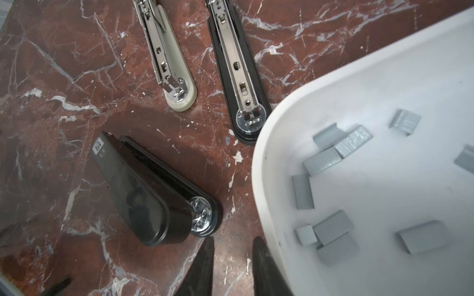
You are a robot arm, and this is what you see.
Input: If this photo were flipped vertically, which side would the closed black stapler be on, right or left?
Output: Left
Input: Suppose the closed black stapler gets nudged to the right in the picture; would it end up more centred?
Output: Yes
